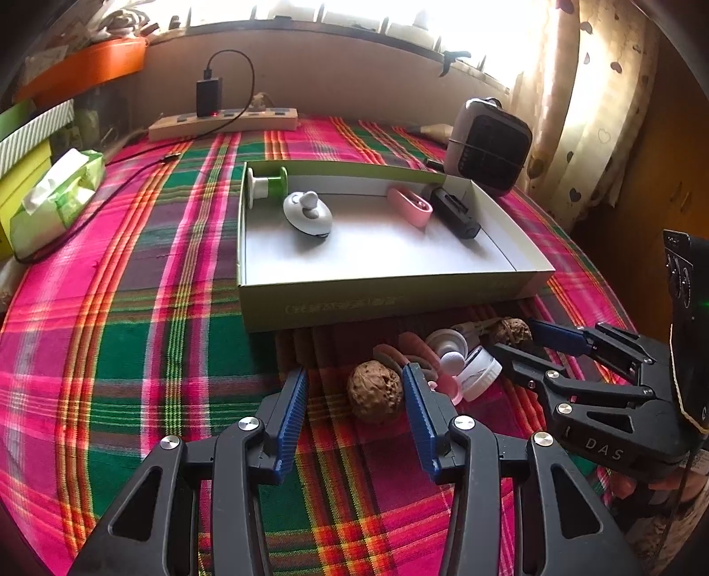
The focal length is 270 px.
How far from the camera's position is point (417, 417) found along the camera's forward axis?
88mm

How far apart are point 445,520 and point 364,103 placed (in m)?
0.663

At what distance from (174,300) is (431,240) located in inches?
7.97

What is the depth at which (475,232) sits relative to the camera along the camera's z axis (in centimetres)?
23.6

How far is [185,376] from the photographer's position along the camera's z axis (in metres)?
0.114

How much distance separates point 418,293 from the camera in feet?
0.480

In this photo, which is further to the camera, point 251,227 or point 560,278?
point 560,278

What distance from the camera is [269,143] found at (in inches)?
12.07

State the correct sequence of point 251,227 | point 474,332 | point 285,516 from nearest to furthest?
1. point 285,516
2. point 474,332
3. point 251,227

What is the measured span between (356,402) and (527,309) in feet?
0.585

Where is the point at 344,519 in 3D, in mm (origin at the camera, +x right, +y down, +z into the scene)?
(-4, 93, 89)

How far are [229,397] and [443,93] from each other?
71.4 cm

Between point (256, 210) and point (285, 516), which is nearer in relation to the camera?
point (285, 516)

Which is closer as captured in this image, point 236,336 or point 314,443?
point 314,443

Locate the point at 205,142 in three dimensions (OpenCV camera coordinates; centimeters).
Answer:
(-21.1, -22.4, 29.7)

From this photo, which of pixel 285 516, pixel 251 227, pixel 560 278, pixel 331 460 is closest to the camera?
pixel 285 516

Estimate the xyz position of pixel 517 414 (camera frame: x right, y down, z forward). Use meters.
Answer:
(0.101, 0.070, 0.136)

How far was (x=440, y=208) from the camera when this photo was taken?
24.8cm

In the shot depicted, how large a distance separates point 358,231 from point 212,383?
152mm

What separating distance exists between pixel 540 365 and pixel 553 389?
0.066ft

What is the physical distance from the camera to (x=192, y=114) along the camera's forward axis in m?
0.320

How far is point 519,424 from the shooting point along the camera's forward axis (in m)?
0.132

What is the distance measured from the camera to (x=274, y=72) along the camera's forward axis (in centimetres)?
38.7
